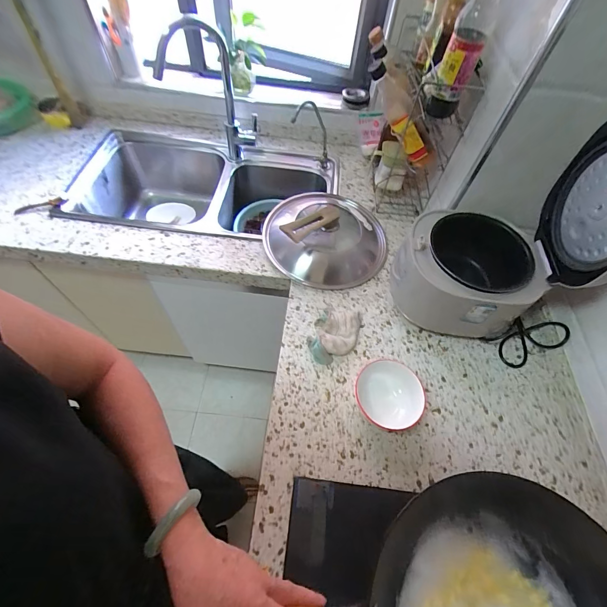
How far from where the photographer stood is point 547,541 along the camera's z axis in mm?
433

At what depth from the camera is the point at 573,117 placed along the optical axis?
58.0cm

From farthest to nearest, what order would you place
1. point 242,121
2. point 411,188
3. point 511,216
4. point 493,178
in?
point 242,121 → point 411,188 → point 511,216 → point 493,178

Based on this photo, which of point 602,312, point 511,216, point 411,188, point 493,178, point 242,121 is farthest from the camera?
point 242,121

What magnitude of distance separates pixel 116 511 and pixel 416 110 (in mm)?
782

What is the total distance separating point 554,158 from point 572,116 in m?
0.078

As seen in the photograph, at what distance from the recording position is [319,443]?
58.8 cm

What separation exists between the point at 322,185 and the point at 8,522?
1.015 m

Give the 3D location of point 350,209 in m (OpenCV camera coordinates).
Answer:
(0.126, -0.254, 0.865)

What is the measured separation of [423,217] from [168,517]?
677 mm

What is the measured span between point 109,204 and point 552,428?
1290 mm

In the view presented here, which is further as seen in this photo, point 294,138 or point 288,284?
point 294,138

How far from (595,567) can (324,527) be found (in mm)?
355

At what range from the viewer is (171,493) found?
12.61 inches

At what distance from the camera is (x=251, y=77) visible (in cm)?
98.7

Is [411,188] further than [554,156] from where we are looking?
Yes

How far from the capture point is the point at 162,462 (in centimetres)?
33.4

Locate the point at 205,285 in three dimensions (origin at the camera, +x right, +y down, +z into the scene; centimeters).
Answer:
(-26.0, -4.8, 84.9)

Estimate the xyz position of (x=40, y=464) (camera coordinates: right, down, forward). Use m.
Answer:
(-0.168, 0.103, 0.205)

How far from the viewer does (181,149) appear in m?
1.070

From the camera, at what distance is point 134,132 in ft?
3.436

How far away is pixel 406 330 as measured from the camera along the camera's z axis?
2.371 ft

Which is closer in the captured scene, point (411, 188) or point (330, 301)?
point (330, 301)
